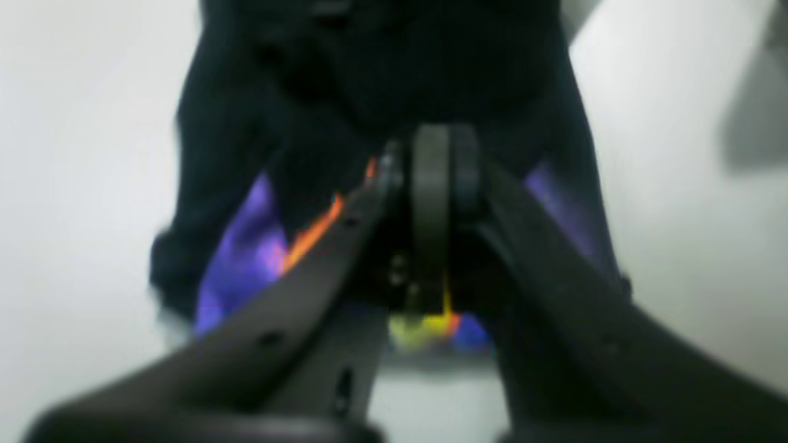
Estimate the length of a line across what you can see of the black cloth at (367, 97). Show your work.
Physical span ~ 22.6 cm
Endpoints: (177, 115), (573, 78)
Span in the image = sqrt((573 - 177)**2 + (115 - 78)**2) = 398 px
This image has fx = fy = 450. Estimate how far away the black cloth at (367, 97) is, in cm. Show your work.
Depth = focal length * physical span / span in the image = 450 * 22.6 / 398 = 25.6 cm
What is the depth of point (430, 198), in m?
0.092
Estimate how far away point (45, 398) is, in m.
0.233
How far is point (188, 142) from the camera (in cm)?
24.6
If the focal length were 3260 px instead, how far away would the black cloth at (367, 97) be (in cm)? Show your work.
Depth = focal length * physical span / span in the image = 3260 * 22.6 / 398 = 185.1 cm
